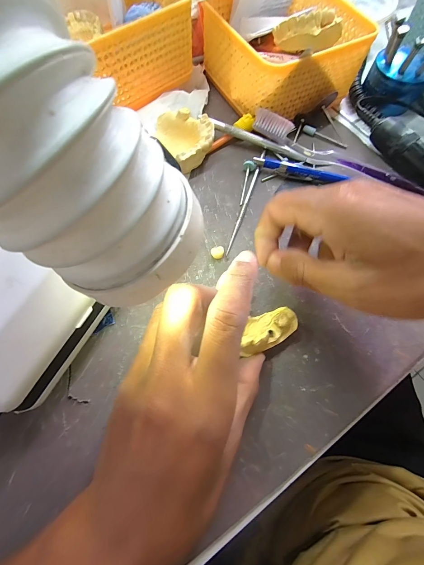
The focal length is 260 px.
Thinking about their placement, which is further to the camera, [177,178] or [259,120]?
[259,120]

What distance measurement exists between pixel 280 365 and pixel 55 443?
0.538 ft

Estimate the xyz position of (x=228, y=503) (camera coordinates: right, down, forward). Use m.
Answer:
(0.010, 0.140, 0.165)

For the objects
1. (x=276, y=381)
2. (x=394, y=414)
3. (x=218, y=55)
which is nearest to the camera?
(x=276, y=381)

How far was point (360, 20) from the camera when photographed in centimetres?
25.5

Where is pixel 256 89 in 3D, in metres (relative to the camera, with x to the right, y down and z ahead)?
(0.042, -0.180, 0.242)

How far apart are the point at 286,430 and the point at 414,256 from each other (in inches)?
5.36

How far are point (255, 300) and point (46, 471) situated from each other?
0.604ft

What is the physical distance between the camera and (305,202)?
0.143 m

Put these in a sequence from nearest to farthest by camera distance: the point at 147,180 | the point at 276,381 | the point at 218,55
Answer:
the point at 147,180, the point at 276,381, the point at 218,55

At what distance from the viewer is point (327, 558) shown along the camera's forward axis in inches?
10.16

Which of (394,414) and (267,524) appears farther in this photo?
(394,414)

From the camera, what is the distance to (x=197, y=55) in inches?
11.96

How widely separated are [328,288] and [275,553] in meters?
0.401

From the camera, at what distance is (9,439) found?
0.175 m

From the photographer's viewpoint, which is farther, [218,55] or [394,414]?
[394,414]

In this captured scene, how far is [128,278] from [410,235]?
0.403 ft

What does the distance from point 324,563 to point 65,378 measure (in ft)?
1.001

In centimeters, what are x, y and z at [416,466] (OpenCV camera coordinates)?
(31.1, 28.0, 39.6)

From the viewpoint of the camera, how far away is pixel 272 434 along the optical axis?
0.179 m

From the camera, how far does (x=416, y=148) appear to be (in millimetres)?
240

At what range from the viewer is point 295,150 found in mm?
257

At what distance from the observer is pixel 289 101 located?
0.840 feet
